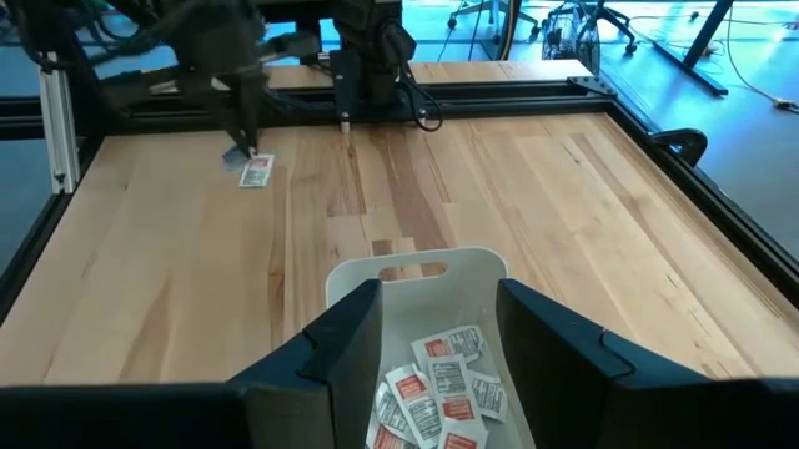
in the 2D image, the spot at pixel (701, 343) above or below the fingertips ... below
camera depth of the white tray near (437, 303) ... 355 millimeters
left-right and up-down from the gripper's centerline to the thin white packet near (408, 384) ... left: 10 millimeters; down: 172 millimeters
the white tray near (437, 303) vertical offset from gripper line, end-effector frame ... down: 135 millimeters
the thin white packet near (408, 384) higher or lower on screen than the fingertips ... lower
